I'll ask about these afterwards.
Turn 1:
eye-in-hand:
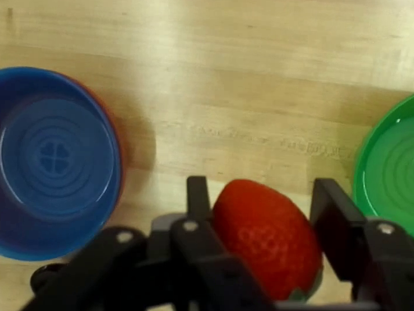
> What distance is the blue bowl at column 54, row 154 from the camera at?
297 mm
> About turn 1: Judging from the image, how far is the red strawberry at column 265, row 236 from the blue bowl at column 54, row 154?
201 mm
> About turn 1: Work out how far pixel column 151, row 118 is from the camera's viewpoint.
307 mm
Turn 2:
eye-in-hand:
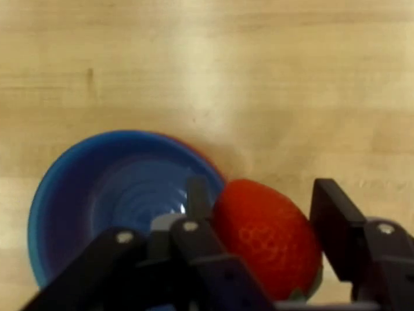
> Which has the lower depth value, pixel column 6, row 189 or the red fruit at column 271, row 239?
The red fruit at column 271, row 239
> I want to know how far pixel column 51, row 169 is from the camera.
226 mm
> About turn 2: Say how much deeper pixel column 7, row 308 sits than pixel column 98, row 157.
64 mm
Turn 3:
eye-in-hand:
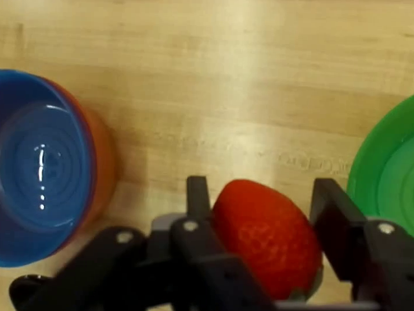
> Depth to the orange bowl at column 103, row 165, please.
262 mm
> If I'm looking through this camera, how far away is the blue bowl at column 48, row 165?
293 mm
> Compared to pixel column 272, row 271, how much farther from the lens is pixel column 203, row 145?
143 mm
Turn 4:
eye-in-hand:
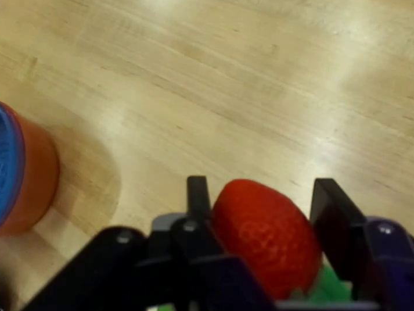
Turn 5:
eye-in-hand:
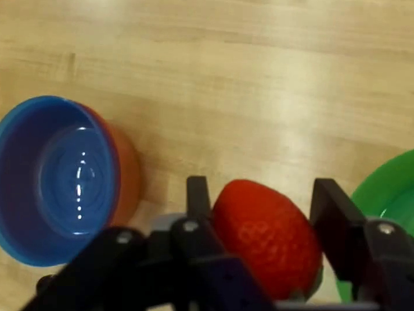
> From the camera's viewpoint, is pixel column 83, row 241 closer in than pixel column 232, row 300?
No
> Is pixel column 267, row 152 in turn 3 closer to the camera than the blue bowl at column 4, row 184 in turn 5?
Yes
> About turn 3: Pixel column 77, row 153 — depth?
285 mm
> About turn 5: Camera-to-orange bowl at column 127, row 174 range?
296 mm
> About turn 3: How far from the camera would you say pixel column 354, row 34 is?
258 mm
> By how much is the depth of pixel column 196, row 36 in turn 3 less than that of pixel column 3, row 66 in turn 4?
129 mm
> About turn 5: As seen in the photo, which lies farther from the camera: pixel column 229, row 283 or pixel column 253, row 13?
Pixel column 253, row 13
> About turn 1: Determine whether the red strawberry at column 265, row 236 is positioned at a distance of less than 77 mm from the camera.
No
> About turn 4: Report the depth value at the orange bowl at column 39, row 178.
324 mm
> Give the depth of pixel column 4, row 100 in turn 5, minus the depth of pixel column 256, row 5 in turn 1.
102 mm
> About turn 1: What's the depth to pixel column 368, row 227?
129 mm
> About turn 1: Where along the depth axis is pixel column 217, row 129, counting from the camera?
304 mm
